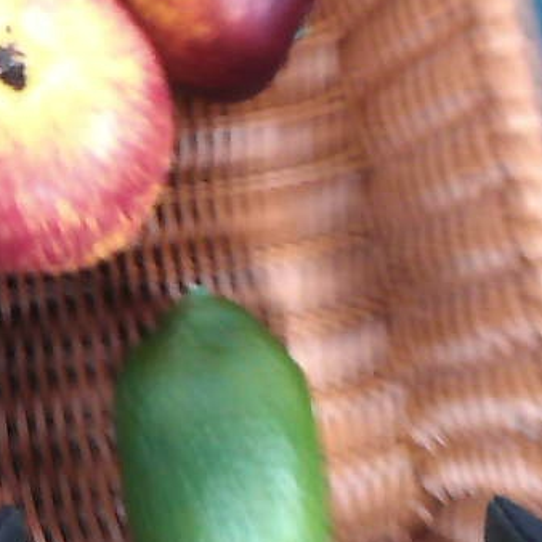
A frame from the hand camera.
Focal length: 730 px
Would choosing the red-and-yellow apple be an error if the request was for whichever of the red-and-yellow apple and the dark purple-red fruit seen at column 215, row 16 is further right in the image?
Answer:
yes
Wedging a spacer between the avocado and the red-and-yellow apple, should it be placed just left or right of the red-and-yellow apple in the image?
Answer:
right
